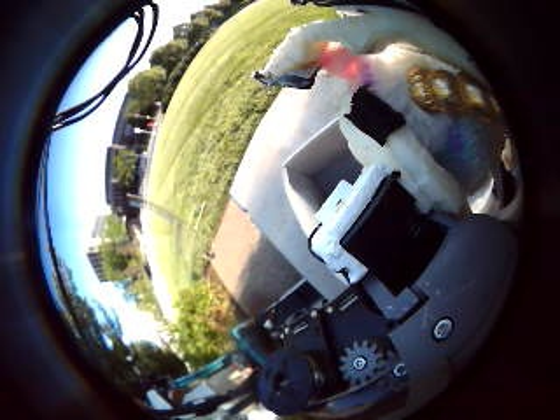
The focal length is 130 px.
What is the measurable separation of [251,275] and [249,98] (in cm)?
197.4

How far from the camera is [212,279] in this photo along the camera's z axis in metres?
1.84

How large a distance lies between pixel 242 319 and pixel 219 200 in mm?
1707

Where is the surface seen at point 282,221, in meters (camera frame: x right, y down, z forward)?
(0.012, 0.048, 0.430)

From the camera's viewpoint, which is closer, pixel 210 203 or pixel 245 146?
pixel 245 146

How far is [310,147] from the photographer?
206mm

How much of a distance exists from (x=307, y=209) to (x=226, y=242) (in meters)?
1.54

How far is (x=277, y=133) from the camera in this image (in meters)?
0.42

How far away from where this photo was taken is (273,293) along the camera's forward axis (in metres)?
1.16

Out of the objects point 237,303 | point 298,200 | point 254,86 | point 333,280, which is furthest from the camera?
point 237,303

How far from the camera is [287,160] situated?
8.45 inches

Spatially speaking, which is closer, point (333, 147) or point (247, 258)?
point (333, 147)

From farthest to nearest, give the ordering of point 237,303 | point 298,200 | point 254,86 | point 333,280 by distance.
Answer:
point 237,303 → point 254,86 → point 333,280 → point 298,200

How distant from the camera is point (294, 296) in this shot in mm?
636

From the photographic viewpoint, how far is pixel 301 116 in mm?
365

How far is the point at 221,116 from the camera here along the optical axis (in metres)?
1.56

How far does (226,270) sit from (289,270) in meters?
1.00

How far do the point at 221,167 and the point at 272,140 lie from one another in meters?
1.30

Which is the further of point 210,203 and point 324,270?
point 210,203

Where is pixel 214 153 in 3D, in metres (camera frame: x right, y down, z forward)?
(-0.873, -0.727, 1.625)

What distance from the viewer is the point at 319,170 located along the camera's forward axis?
30.8 centimetres

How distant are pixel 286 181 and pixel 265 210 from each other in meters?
0.26

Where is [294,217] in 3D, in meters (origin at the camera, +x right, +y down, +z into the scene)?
(0.049, 0.034, 0.403)
